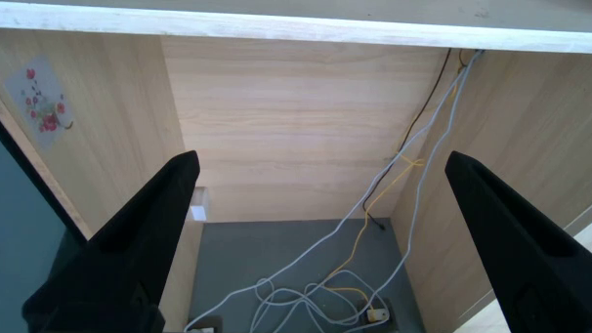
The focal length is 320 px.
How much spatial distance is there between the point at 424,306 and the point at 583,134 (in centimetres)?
69.4

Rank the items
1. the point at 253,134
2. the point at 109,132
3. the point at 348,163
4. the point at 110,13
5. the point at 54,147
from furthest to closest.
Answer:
the point at 348,163, the point at 253,134, the point at 109,132, the point at 54,147, the point at 110,13

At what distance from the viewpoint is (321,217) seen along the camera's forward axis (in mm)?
1227

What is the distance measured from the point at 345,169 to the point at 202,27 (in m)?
0.854

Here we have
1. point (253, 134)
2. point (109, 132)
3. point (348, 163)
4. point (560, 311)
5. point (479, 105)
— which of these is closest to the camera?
point (560, 311)

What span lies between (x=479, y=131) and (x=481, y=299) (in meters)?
0.403

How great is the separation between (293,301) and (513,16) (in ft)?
3.120

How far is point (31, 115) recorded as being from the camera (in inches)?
13.34

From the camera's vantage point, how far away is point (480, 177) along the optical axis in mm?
112

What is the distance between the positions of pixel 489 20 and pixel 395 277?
990 mm

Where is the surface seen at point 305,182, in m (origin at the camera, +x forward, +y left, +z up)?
(1.083, -0.035, -0.054)

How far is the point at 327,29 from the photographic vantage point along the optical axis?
0.251 metres

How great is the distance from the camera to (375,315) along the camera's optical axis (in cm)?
102.0

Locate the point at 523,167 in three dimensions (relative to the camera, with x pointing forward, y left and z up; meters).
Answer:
(0.646, -0.457, -0.002)

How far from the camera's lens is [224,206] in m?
1.128

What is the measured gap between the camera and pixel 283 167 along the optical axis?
102.5 centimetres

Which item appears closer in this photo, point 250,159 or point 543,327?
point 543,327

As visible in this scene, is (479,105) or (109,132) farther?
(479,105)

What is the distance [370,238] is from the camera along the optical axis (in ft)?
3.889

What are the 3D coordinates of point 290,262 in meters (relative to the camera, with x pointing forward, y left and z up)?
(1.111, 0.014, -0.329)

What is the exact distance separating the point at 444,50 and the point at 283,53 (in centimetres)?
39.6

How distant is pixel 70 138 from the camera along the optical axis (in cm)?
40.2
